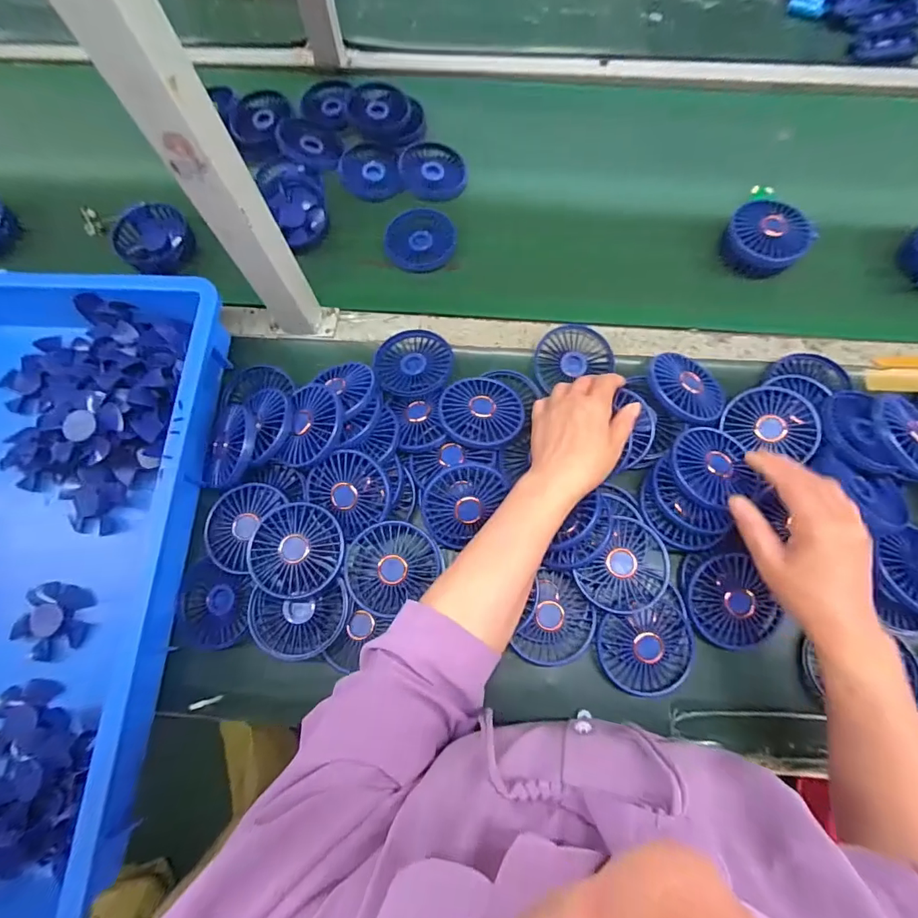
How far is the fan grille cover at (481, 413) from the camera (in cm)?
49.5
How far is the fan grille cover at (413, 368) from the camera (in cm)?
53.6
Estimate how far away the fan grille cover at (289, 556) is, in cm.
44.7
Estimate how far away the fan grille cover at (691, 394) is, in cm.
49.6
